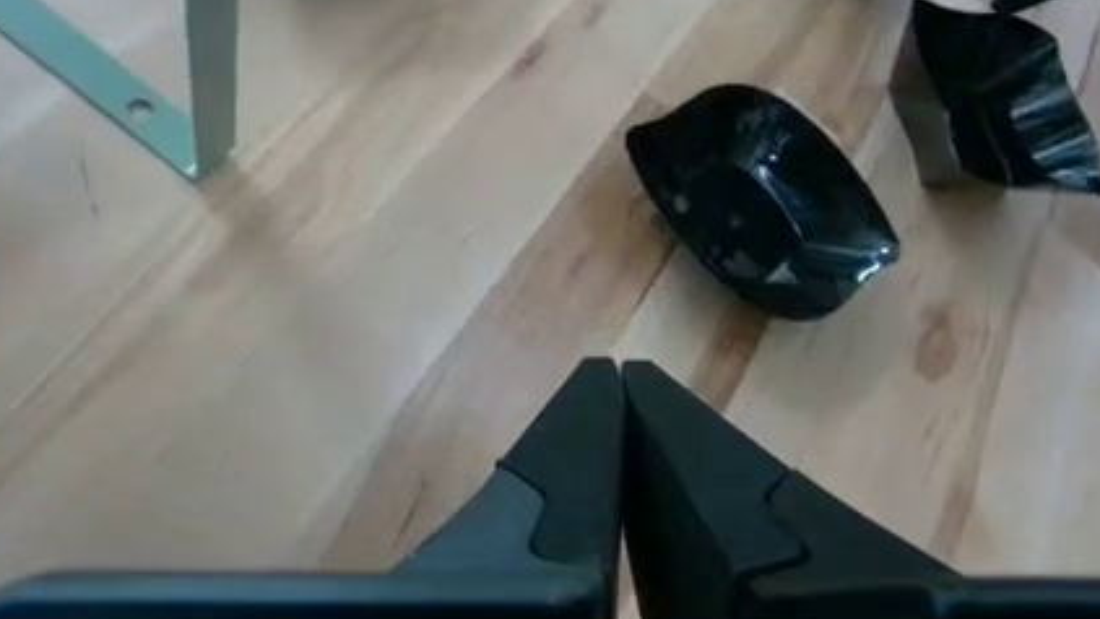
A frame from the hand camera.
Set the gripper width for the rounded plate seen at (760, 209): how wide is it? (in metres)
about 0.089 m
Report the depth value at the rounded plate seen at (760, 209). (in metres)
about 0.296 m
